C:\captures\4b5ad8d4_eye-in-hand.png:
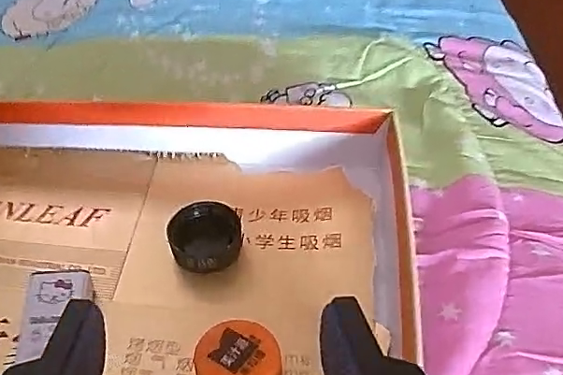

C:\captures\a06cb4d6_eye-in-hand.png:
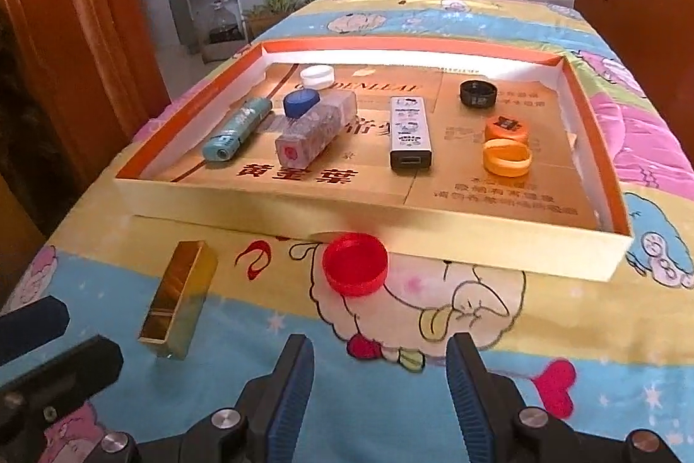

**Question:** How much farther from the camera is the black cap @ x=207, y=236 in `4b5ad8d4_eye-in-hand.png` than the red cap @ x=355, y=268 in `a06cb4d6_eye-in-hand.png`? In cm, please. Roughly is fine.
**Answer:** 5 cm

